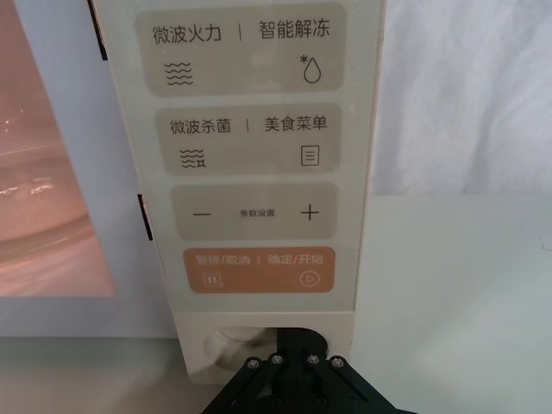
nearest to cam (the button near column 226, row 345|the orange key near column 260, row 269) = The orange key.
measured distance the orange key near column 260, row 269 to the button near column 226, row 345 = 5 cm.
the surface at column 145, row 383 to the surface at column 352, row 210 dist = 15 cm.
